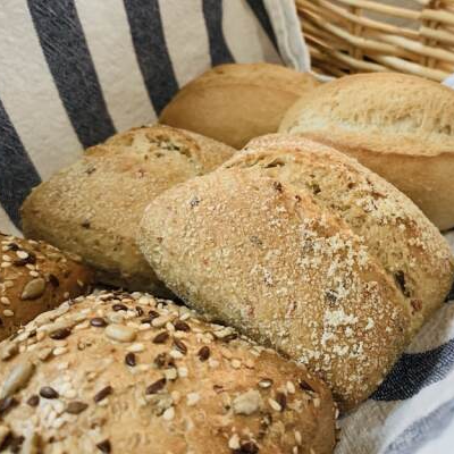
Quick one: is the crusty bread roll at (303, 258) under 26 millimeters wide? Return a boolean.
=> False
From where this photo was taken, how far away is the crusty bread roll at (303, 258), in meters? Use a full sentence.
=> Measured from the camera, the crusty bread roll at (303, 258) is 0.328 meters away.
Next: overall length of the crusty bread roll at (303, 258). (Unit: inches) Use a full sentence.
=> The actual length of the crusty bread roll at (303, 258) is close to 3.7 inches.
